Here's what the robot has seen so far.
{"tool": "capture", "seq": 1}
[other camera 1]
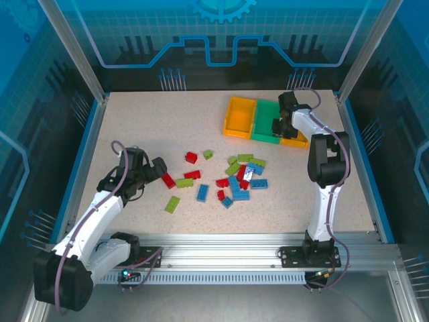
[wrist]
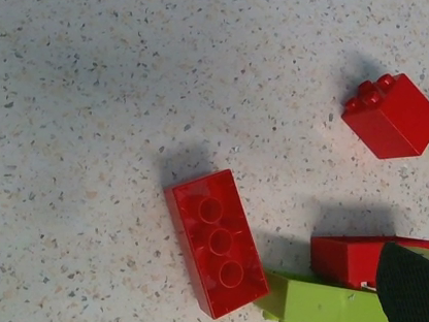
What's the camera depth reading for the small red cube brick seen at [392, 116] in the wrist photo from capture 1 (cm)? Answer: 22.6
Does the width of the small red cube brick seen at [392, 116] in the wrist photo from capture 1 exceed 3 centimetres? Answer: yes
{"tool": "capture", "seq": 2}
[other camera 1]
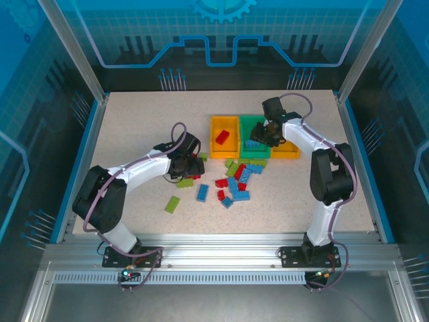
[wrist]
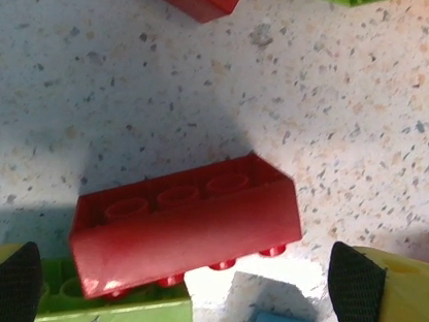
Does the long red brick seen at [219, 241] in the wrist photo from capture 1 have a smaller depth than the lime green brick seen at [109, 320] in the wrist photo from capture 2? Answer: no
